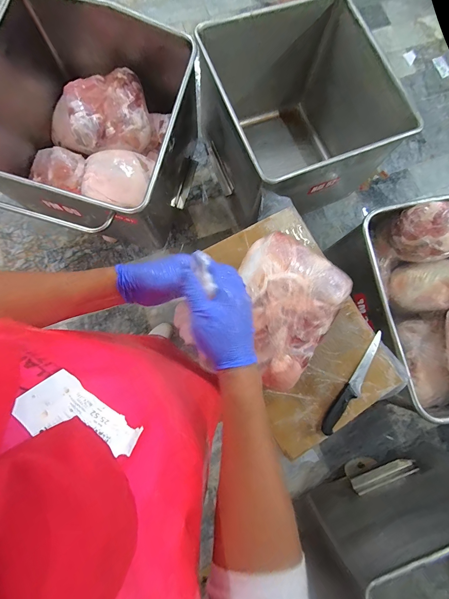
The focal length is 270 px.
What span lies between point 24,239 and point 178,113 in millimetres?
1135

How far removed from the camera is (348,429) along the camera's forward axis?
147.1 centimetres

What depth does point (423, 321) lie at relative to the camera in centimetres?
93.4

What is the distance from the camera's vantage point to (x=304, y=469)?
137.7cm

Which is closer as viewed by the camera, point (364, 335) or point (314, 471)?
point (364, 335)

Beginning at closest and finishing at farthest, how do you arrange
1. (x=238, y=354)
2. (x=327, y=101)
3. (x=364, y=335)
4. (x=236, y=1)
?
1. (x=238, y=354)
2. (x=364, y=335)
3. (x=327, y=101)
4. (x=236, y=1)

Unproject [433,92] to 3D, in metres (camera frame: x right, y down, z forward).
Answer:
(1.288, -1.278, 1.622)

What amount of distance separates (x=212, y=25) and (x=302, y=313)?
3.513 ft

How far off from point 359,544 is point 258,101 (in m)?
1.798

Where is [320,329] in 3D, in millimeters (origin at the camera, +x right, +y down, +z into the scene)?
(200, 60, 567)

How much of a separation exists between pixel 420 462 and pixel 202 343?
1247 mm

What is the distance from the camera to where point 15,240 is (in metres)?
1.446

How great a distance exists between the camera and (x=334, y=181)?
1.064 m

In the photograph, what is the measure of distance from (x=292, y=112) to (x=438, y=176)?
0.957 meters

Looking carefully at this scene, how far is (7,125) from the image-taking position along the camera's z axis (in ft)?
4.010

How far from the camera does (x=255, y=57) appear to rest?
1.078m

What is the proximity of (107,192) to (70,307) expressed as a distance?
747 mm

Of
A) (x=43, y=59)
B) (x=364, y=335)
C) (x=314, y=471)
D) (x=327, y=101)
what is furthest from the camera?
(x=314, y=471)

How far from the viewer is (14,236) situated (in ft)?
4.733

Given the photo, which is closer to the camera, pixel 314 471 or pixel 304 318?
pixel 304 318

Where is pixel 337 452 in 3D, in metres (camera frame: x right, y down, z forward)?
(0.578, 0.780, 1.424)

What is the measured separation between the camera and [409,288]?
950mm

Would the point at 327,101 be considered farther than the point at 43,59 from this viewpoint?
Yes
